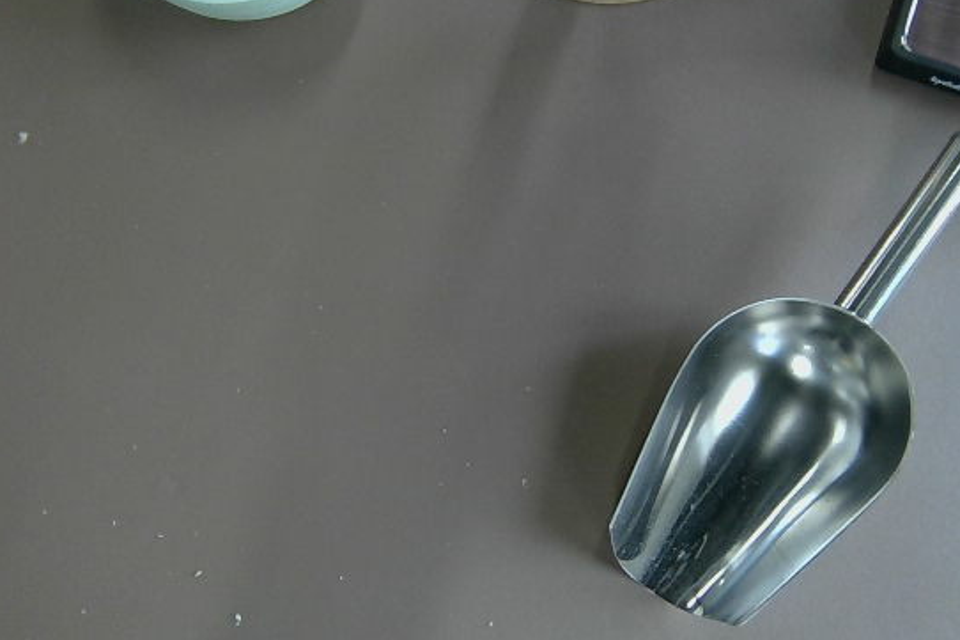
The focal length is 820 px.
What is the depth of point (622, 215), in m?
0.40
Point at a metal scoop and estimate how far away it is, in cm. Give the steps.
Position in the image: (781, 428)
Opposite edges: (677, 603), (958, 134)
Span in pixels = sqrt((958 - 677)**2 + (603 - 134)**2) = 547 px
Real span ~ 23.6 cm
Depth = focal length * real span / span in pixels = 820 * 23.6 / 547 = 35.4 cm
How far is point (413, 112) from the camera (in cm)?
40.9
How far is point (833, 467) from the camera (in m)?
0.35
